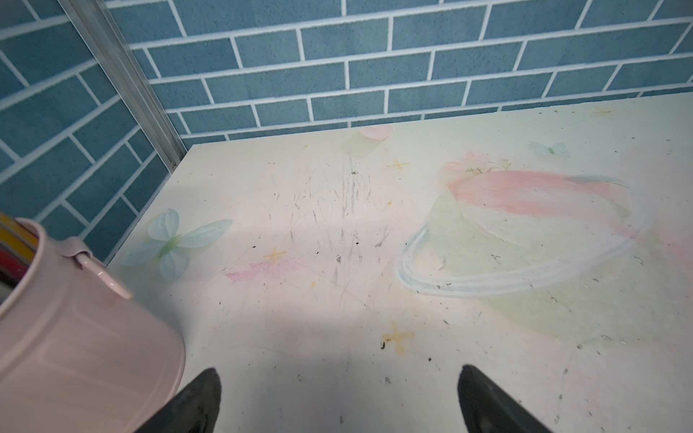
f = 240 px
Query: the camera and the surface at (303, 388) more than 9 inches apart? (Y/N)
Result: N
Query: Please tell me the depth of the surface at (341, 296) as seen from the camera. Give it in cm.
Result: 20.4 centimetres
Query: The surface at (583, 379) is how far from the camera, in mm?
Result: 153 millimetres
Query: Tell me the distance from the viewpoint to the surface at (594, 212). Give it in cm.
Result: 23.9 centimetres
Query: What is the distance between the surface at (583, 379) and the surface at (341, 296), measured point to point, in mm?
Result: 166 millimetres
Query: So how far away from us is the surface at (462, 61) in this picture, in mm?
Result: 341 millimetres
